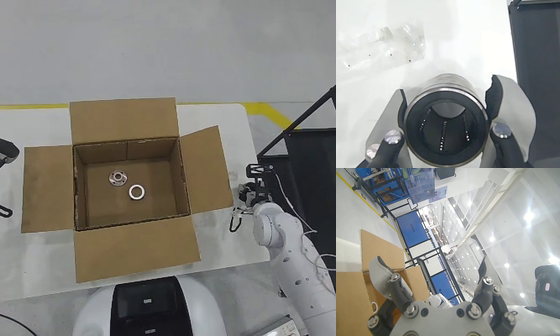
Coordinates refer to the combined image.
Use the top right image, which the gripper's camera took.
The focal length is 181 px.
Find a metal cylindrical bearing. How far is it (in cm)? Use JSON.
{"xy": [448, 132], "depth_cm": 12.8}
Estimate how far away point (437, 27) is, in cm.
17.1
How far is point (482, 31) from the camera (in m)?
0.176
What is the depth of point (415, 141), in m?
0.103
